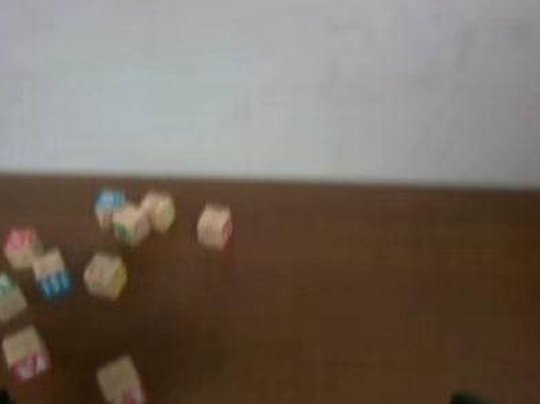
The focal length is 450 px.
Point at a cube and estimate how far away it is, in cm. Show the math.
Position in the image: (118, 381)
Opposite edges: (102, 395), (139, 378)
Span in the image = √((139 − 102)² + (395 − 378)²) = 41 px
Actual span ≈ 3.2 cm
Depth = focal length × actual span / span in the image = 450 × 3.2 / 41 = 35.1 cm
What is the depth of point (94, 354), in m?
0.431
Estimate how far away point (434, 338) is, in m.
0.418
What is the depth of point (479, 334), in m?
0.417
